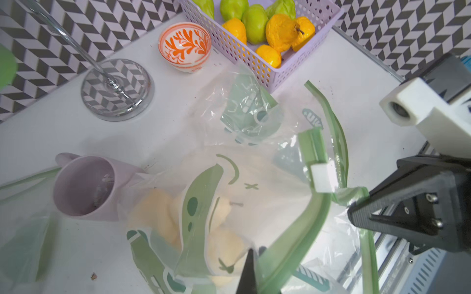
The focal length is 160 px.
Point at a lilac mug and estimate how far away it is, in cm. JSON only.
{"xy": [84, 188], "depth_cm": 28.6}
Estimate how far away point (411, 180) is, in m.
0.14
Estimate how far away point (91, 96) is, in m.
0.37
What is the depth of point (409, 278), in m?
0.31
